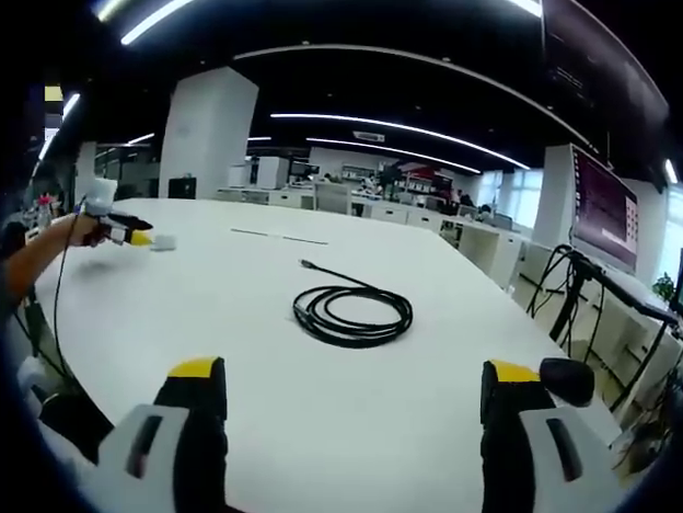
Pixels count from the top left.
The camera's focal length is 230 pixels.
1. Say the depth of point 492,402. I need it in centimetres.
6.5 centimetres
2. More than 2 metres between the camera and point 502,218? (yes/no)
yes
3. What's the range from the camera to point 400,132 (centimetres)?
505.0 centimetres
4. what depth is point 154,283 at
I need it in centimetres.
27.7 centimetres
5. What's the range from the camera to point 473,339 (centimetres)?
26.0 centimetres
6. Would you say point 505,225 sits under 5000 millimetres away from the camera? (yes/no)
yes
